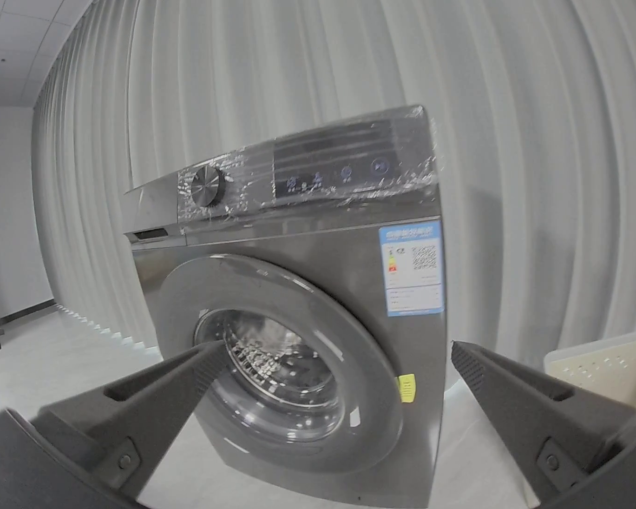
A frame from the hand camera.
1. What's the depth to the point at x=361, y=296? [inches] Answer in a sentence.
Relative to the camera, the point at x=361, y=296 sits at a depth of 11.6 inches.
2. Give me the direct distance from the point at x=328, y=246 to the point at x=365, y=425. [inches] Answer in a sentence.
The real-world distance between the point at x=328, y=246 and the point at x=365, y=425 is approximately 12.4 inches.
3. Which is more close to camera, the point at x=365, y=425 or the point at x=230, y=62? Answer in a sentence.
From the camera's viewpoint, the closer of the point at x=365, y=425 and the point at x=230, y=62 is the point at x=365, y=425.
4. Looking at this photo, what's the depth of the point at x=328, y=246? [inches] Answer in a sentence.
Judging by eye, the point at x=328, y=246 is 11.4 inches from the camera.
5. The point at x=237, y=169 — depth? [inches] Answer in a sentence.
The z-distance from the camera to the point at x=237, y=169 is 12.1 inches.
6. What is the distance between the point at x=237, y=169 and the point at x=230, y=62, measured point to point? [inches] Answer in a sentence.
The Euclidean distance from the point at x=237, y=169 to the point at x=230, y=62 measures 28.5 inches.
